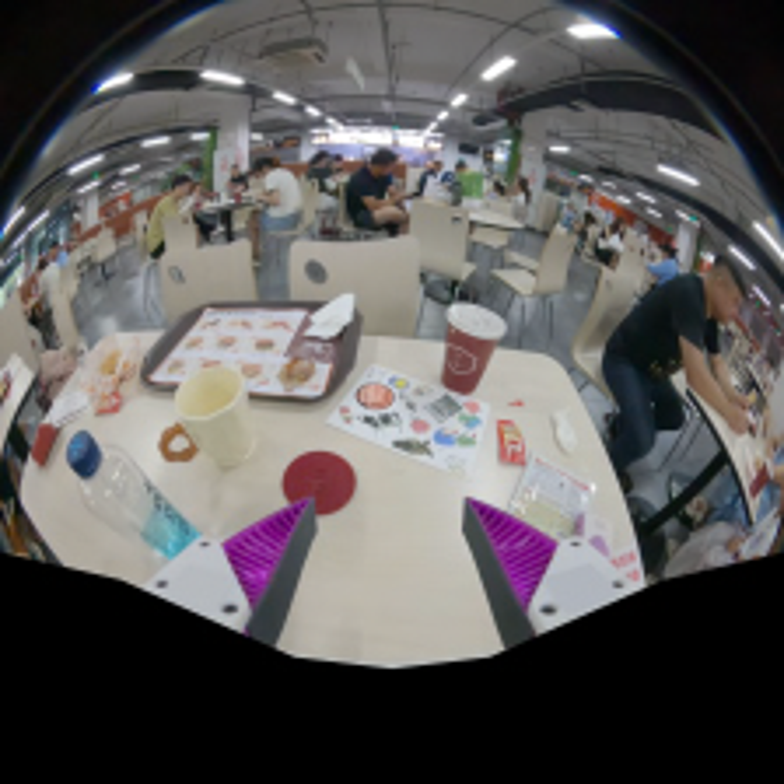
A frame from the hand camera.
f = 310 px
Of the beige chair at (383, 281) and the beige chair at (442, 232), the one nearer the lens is the beige chair at (383, 281).
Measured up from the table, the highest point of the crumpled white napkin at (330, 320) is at 43 mm.
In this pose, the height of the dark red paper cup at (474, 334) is 122 mm.
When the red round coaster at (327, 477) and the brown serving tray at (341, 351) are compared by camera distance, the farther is the brown serving tray.
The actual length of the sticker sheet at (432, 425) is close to 207 mm.
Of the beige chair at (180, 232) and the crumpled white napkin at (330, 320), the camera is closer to the crumpled white napkin.
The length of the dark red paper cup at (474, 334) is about 132 mm.
